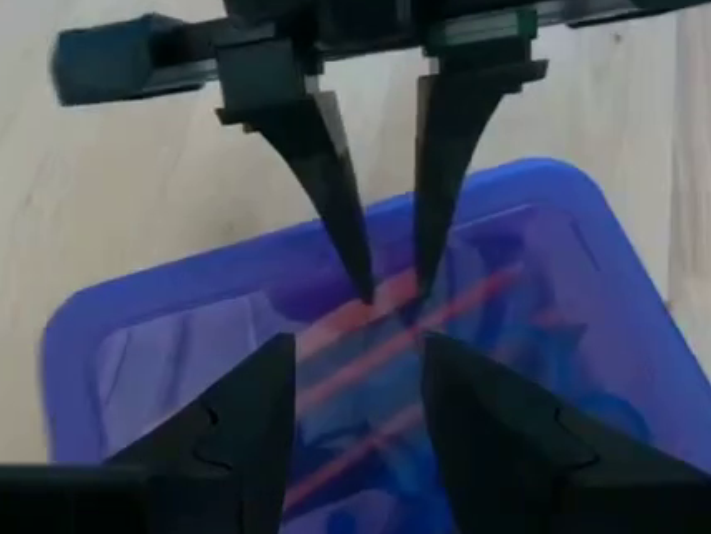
Input: What's the camera depth reading for the spot at pixel (115, 197)?
a: 0.377 metres b: 0.244 metres
Output: b
Input: i need the depth for the spot at pixel (376, 225)
a: 0.137 metres b: 0.229 metres
Output: b
Input: How far back from the lens is the spot at pixel (125, 113)?
a: 0.262 metres b: 0.102 metres c: 0.064 metres d: 0.164 metres
Output: a
Input: What's farther from the viewpoint: the spot at pixel (446, 350) or the spot at pixel (696, 163)?
a: the spot at pixel (446, 350) b: the spot at pixel (696, 163)
Output: b
